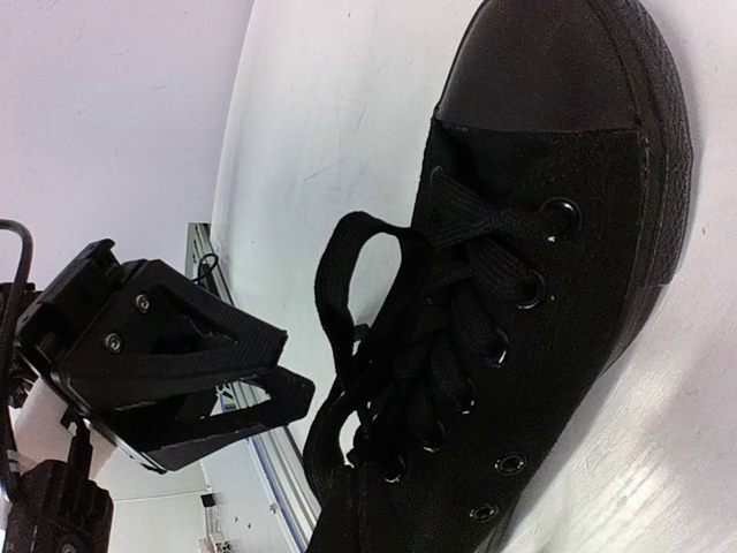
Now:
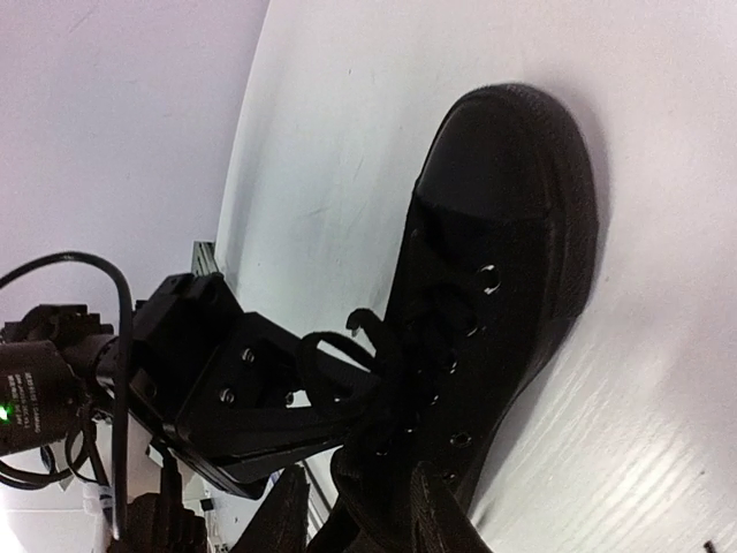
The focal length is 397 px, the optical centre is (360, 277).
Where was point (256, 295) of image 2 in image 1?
[250, 275]
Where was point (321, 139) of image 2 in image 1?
[318, 93]
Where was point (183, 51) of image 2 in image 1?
[174, 19]
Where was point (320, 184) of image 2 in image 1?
[317, 143]
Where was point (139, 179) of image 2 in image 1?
[129, 155]
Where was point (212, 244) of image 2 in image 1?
[208, 225]
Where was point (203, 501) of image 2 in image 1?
[204, 497]
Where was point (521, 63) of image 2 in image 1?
out of view
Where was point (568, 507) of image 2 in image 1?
[635, 541]
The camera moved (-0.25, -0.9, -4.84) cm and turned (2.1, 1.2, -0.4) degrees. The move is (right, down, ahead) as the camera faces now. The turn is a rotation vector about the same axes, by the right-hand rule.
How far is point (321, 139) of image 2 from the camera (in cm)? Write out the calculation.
Match in image 1: (318, 93)
Lens distortion: too large to triangulate
Depth ≈ 32.4 cm
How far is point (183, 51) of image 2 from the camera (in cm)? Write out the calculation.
Match in image 1: (174, 19)
Lens distortion: too large to triangulate
Depth ≈ 49.2 cm
